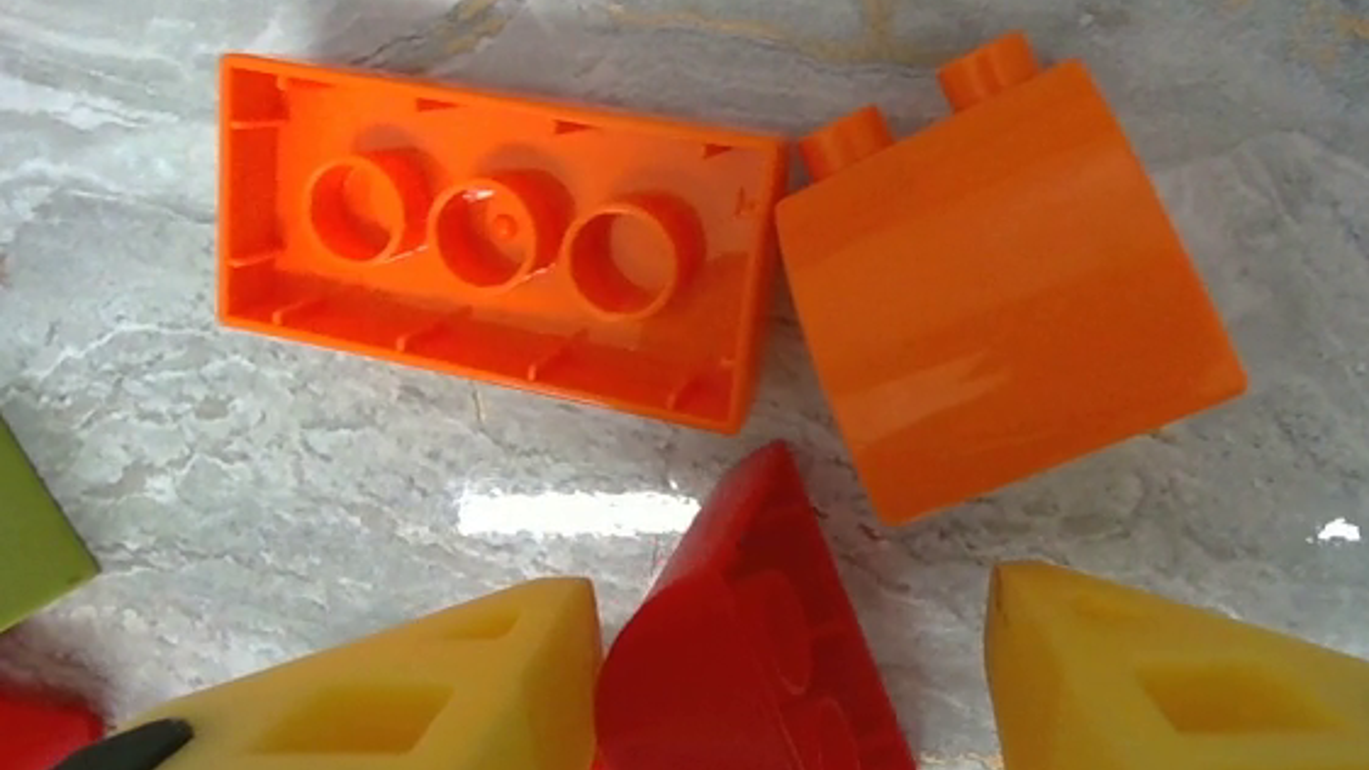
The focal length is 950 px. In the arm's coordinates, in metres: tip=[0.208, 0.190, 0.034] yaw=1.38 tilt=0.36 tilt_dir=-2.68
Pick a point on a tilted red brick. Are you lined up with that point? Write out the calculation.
Tilted red brick: pixel (756, 681)
Spot straight below the gripper: (793, 614)
Gap right in the picture ≈ -0.002 m
Gap up in the picture ≈ -0.001 m
Picture right, in the arm's axes = (cos(yaw), sin(yaw)) = (cos(1.38), sin(1.38)) = (0.190, 0.982)
Picture up, in the arm's axes = (-sin(yaw), cos(yaw)) = (-0.982, 0.190)
Move = gap right * picture right + gap up * picture up = -0.002 * (0.190, 0.982) + (-0.001) * (-0.982, 0.190) = (0.001, -0.002) m
Goal = tip + move = (0.208, 0.190) + (0.001, -0.002) = (0.209, 0.188) m
Distance to move = sqrt(0.001^2 + (-0.002)^2) = 0.002 m
Lined up (within 0.02 m)? 0.002 < 0.02, so yes
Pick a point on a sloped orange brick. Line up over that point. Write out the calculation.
Sloped orange brick: pixel (999, 291)
Spot straight below the gripper: (793, 614)
Gap right in the picture ≈ 0.019 m
Gap up in the picture ≈ 0.034 m
Picture right, in the arm's axes = (cos(yaw), sin(yaw)) = (cos(1.38), sin(1.38)) = (0.190, 0.982)
Picture up, in the arm's axes = (-sin(yaw), cos(yaw)) = (-0.982, 0.190)
Move = gap right * picture right + gap up * picture up = 0.019 * (0.190, 0.982) + 0.034 * (-0.982, 0.190) = (-0.030, 0.025) m
Goal = tip + move = (0.208, 0.190) + (-0.030, 0.025) = (0.178, 0.215) m
Distance to move = sqrt((-0.030)^2 + 0.025^2) = 0.039 m
Lined up before the move (within 0.02 m)? 0.039 >= 0.02, so no
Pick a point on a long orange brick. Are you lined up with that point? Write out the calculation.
Long orange brick: pixel (500, 242)
Spot straight below the gripper: (793, 614)
Gap right in the picture ≈ -0.036 m
Gap up in the picture ≈ 0.035 m
Picture right, in the arm's axes = (cos(yaw), sin(yaw)) = (cos(1.38), sin(1.38)) = (0.190, 0.982)
Picture up, in the arm's axes = (-sin(yaw), cos(yaw)) = (-0.982, 0.190)
Move = gap right * picture right + gap up * picture up = -0.036 * (0.190, 0.982) + 0.035 * (-0.982, 0.190) = (-0.041, -0.029) m
Goal = tip + move = (0.208, 0.190) + (-0.041, -0.029) = (0.167, 0.161) m
Distance to move = sqrt((-0.041)^2 + (-0.029)^2) = 0.050 m
Lined up (within 0.02 m)? 0.050 >= 0.02, so no
